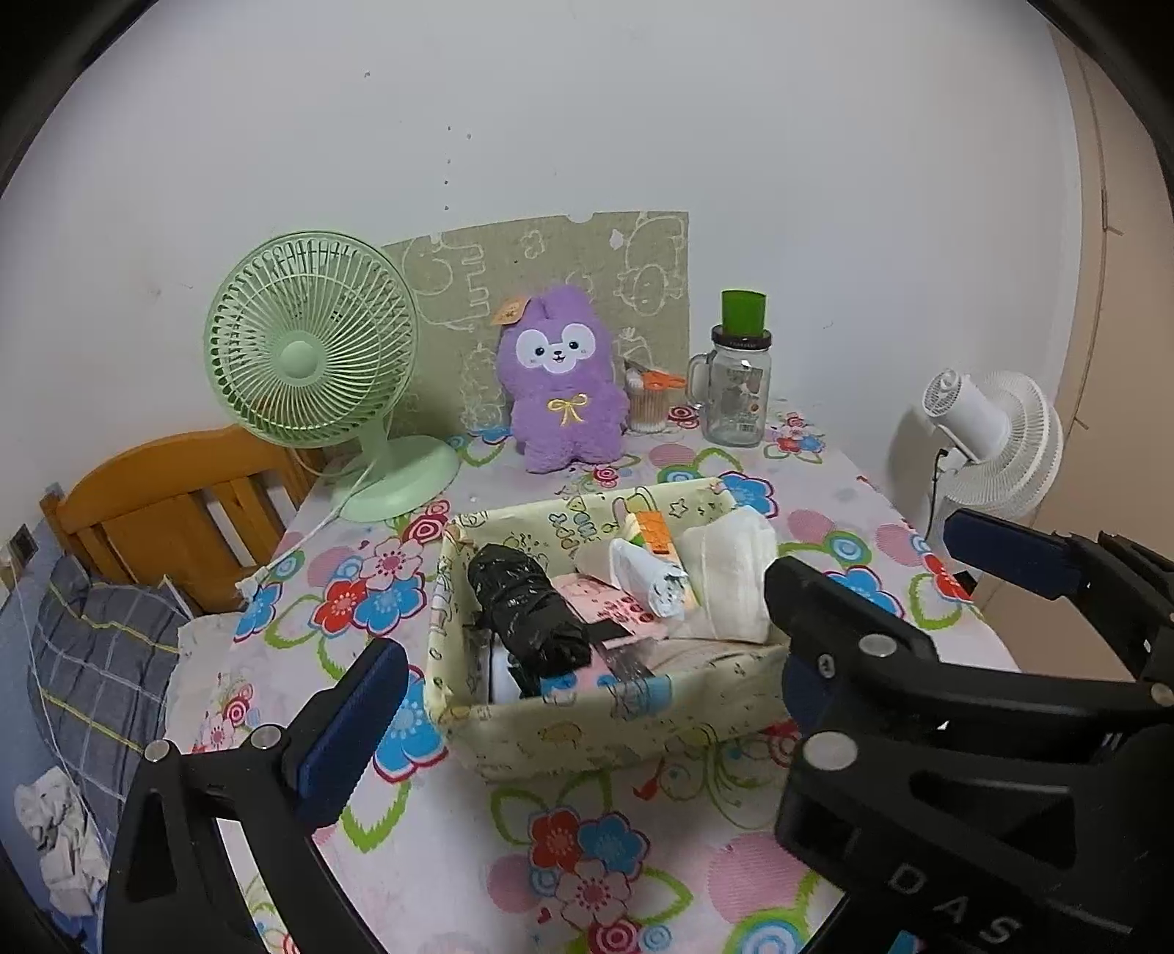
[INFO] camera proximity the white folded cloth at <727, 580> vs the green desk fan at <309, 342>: The white folded cloth
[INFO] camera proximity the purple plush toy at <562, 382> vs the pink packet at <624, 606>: The pink packet
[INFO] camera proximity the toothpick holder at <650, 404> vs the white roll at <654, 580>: The white roll
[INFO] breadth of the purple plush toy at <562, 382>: 12.8 centimetres
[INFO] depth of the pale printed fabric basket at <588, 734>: 19.7 centimetres
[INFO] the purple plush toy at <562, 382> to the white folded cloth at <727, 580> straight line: 32.7 centimetres
